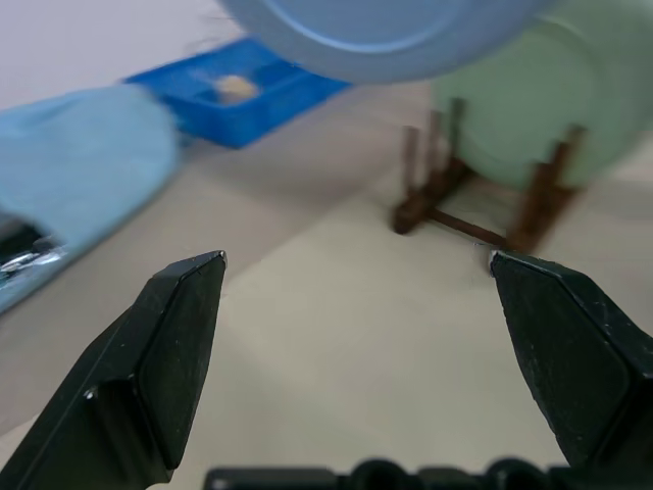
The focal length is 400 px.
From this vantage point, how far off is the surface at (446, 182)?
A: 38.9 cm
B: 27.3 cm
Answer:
A: 38.9 cm
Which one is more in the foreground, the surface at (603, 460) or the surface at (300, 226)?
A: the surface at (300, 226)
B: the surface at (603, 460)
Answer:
B: the surface at (603, 460)
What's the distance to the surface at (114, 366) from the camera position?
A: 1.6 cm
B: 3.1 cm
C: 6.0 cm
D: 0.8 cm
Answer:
C: 6.0 cm
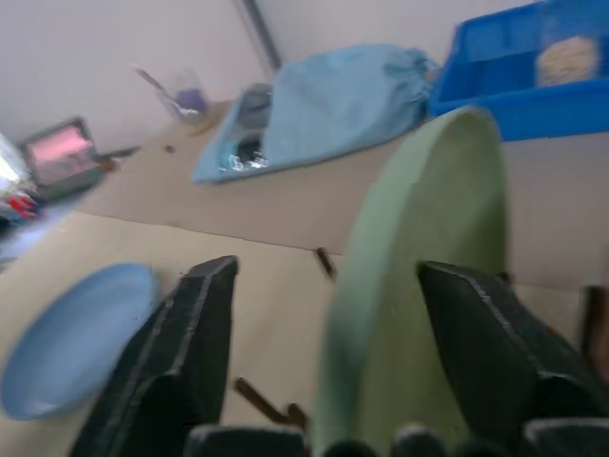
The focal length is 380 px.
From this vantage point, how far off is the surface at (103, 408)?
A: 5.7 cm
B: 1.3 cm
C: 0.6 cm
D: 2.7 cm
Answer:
A: 5.7 cm
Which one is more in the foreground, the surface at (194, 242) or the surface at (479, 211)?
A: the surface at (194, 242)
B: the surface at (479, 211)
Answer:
B: the surface at (479, 211)
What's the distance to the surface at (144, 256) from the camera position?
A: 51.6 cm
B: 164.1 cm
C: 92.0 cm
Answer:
A: 51.6 cm
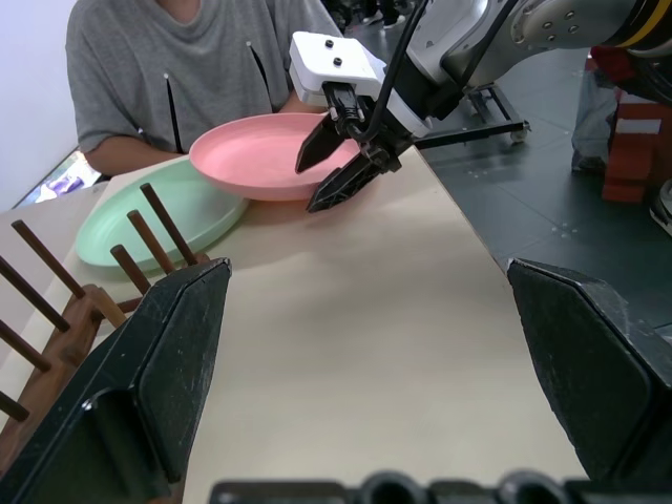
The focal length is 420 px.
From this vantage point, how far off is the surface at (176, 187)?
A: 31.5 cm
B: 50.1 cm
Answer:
B: 50.1 cm
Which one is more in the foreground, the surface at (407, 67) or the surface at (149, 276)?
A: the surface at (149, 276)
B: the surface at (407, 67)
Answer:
B: the surface at (407, 67)
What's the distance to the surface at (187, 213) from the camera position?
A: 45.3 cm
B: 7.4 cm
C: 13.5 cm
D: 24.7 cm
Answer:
A: 45.3 cm
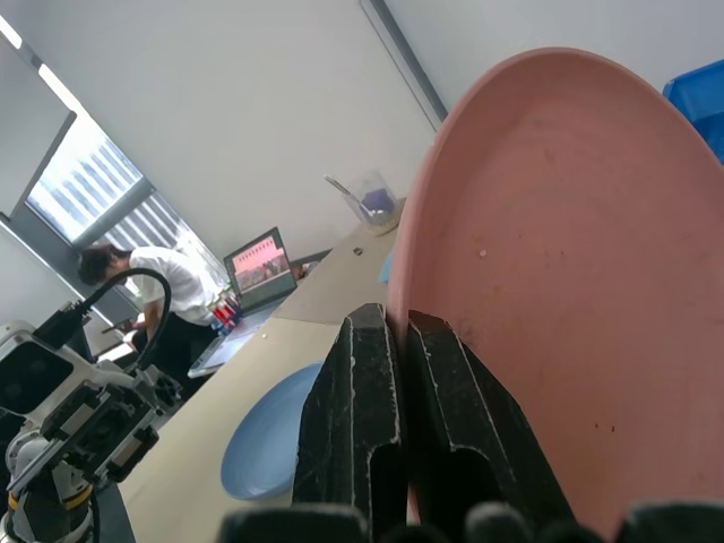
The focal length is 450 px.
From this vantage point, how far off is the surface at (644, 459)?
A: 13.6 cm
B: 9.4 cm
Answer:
A: 13.6 cm
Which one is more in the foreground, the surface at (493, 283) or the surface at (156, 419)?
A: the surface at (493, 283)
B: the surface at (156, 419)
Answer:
A: the surface at (493, 283)
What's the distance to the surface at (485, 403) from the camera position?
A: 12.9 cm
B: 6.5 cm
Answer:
B: 6.5 cm
